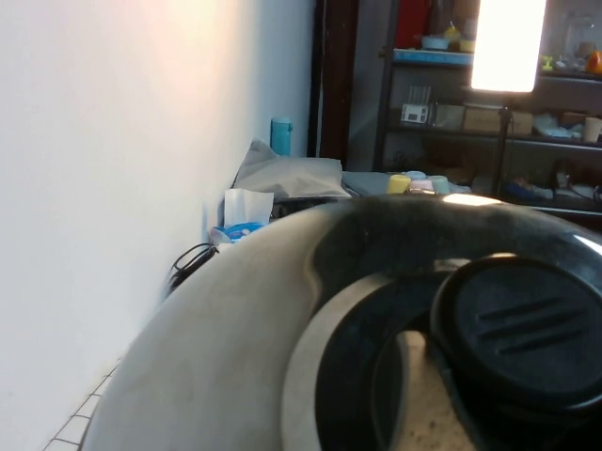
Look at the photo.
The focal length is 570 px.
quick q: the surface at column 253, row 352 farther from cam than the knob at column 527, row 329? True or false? True
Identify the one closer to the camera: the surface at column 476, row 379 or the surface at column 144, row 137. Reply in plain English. Going with the surface at column 476, row 379.
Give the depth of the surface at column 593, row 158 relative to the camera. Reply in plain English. Approximately 3137 millimetres.
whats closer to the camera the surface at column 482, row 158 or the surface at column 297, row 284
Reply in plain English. The surface at column 297, row 284, it seems.
